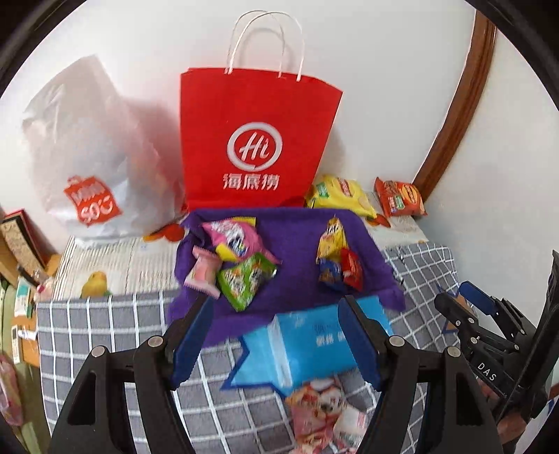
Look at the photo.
- Which of these two is further from the camera: the surface at [389, 77], the surface at [439, 165]?
- The surface at [439, 165].
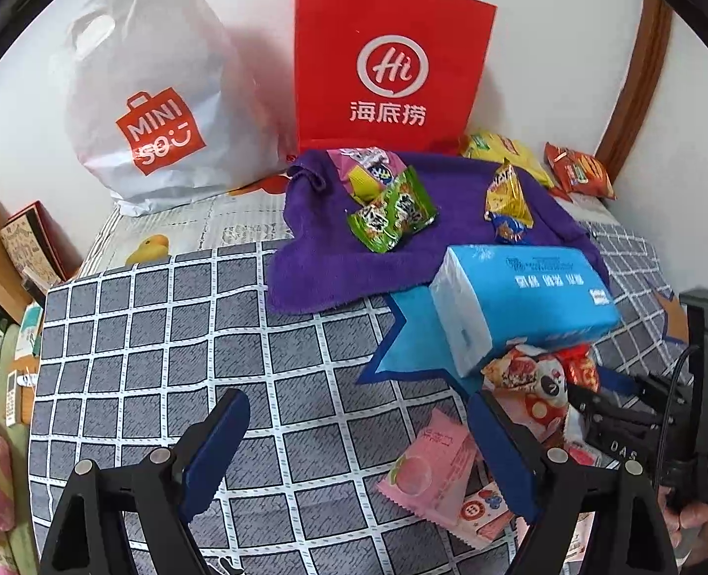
- Which of these two is further from the camera: the surface at [506, 463], the surface at [415, 75]?
- The surface at [415, 75].
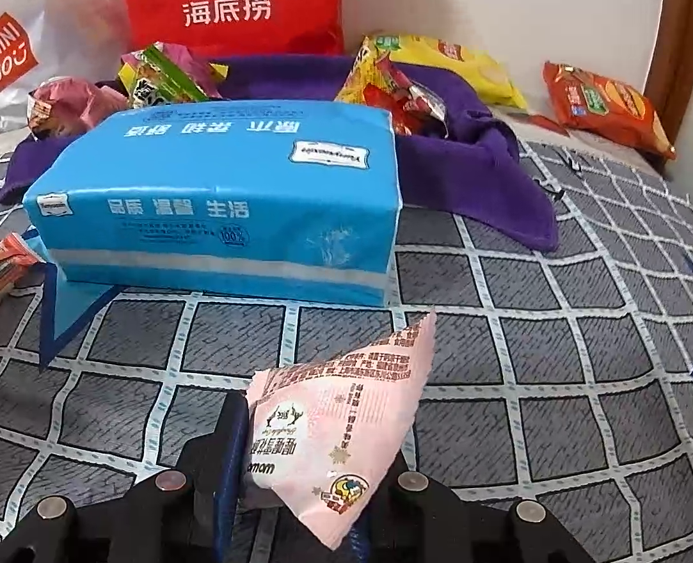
- Which of these two is further from the camera: the surface at [206, 70], the surface at [216, 482]?
- The surface at [206, 70].
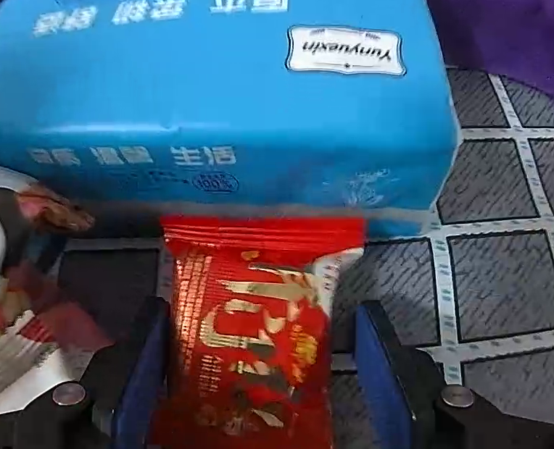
- Which of these two is further from the camera: the surface at [486, 281], the surface at [214, 62]?
- The surface at [486, 281].
